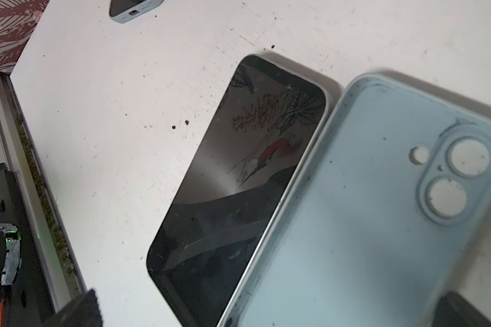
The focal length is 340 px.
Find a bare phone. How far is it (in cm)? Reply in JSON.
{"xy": [235, 194], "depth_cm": 19.5}
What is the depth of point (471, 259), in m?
0.132
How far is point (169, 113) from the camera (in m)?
0.256
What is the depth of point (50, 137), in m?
0.352
